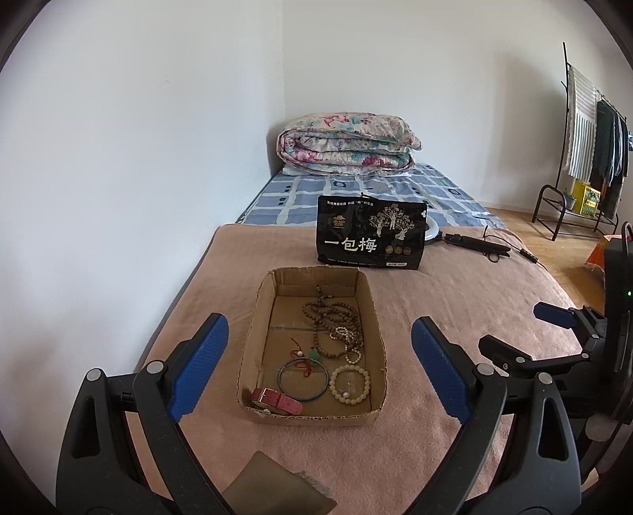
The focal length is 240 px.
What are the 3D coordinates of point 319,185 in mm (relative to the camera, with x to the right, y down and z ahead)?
(11, -285, 1071)

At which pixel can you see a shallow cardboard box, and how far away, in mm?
(253,337), 324 mm

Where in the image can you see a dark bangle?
(303, 380)

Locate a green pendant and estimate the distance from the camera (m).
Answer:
[313,353], 0.344 m

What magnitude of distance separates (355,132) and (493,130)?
1296 millimetres

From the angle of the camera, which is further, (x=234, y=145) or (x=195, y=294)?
(x=234, y=145)

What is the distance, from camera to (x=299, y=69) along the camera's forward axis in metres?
1.31

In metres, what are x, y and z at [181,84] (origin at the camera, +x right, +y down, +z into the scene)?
(-0.298, -0.360, 0.381)

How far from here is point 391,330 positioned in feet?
1.26

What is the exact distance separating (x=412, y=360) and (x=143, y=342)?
463mm

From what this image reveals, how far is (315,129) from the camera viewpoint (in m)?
1.08

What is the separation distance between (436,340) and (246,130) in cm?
94.5

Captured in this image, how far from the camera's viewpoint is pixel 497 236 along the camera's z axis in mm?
646

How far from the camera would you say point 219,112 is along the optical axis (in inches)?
23.28

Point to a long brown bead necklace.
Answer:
[328, 317]

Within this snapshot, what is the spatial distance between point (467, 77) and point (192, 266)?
6.651 ft

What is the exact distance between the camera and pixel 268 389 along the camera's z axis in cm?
24.2

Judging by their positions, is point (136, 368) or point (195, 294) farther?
point (195, 294)

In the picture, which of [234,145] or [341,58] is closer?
[234,145]

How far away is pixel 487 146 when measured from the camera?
4.808ft

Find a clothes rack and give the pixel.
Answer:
(594, 139)

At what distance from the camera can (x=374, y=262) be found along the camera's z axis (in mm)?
526

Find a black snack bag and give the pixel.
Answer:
(372, 238)
